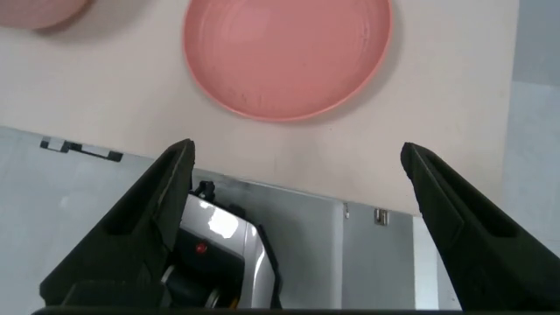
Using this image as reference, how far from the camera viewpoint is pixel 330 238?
0.957 metres

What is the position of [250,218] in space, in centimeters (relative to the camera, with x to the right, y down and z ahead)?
(-9.5, 22.4, 101.6)

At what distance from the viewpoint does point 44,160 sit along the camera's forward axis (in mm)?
1206

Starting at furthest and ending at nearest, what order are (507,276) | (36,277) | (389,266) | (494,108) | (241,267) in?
(36,277) → (241,267) → (389,266) → (494,108) → (507,276)

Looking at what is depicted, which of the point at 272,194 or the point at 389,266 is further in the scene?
the point at 272,194

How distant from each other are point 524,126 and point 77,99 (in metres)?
1.220

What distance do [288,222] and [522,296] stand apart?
37.29 inches

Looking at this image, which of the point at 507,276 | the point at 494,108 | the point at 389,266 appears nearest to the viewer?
the point at 507,276

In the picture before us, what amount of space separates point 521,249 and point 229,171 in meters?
0.212

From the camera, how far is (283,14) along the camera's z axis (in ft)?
0.945

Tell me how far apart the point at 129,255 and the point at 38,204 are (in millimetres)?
1472

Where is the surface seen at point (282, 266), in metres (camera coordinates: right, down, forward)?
(0.017, 0.381, 0.975)

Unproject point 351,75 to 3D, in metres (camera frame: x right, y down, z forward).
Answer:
(0.067, -0.072, 0.257)

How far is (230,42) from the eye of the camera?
0.940 ft

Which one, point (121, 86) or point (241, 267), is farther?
point (241, 267)

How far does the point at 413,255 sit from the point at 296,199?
0.752 m

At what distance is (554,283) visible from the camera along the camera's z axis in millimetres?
64

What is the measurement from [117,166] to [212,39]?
104.8cm

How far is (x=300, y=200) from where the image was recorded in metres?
0.992

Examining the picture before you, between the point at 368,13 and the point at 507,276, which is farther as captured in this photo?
the point at 368,13

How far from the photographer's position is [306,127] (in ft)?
0.852

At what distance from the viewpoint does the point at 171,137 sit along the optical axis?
0.885 ft

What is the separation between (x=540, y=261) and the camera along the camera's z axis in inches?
2.78
